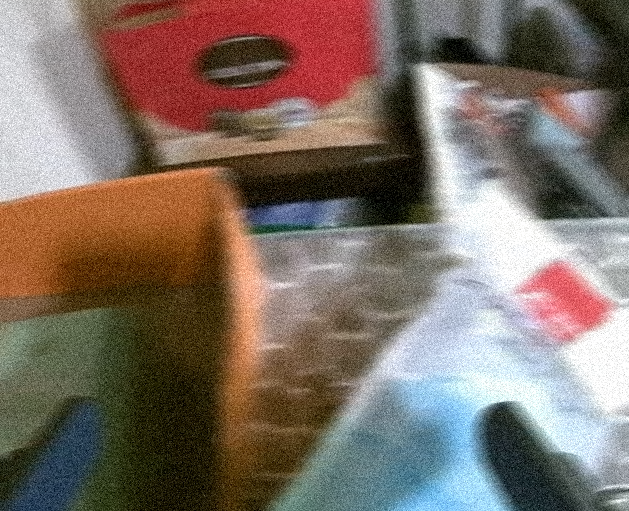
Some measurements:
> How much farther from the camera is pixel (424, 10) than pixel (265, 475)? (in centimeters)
68.6
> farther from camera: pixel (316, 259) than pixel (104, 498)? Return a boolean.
True
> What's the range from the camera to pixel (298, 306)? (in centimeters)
28.3
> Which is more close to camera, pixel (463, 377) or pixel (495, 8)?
pixel (463, 377)
